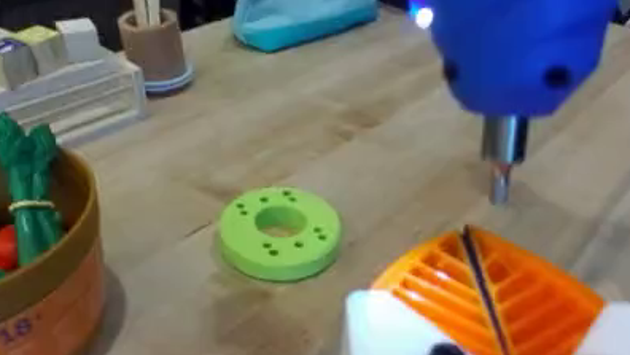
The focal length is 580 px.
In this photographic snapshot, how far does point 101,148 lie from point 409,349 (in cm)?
46.3

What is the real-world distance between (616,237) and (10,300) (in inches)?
16.72

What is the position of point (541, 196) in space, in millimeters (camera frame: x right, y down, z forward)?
(194, 17, 495)

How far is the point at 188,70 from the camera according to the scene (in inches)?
24.73

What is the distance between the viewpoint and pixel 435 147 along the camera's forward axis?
553mm

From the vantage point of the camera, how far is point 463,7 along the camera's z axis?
139 millimetres

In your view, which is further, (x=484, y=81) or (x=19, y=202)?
(x=19, y=202)

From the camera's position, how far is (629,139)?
588mm

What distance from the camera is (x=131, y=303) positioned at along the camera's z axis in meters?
0.372

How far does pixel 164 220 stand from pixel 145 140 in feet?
0.399

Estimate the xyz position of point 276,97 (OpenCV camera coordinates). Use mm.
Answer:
(-41, -83, 618)

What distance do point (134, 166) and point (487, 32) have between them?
413 millimetres

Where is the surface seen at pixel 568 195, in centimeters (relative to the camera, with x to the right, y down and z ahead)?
(21.9, 1.5, 50.0)

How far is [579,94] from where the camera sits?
2.184ft

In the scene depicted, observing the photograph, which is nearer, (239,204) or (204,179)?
(239,204)

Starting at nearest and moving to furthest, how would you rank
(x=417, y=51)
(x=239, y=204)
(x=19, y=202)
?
1. (x=19, y=202)
2. (x=239, y=204)
3. (x=417, y=51)

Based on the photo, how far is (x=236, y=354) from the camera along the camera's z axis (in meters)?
0.342

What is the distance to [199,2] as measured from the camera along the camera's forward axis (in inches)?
114.63

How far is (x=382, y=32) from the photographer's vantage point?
0.789 metres

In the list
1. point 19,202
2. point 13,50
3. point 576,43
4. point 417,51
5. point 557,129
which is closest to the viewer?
point 576,43

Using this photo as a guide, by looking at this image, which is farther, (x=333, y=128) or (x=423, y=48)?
(x=423, y=48)

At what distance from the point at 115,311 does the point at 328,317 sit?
0.448 ft

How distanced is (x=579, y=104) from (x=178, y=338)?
1.677ft
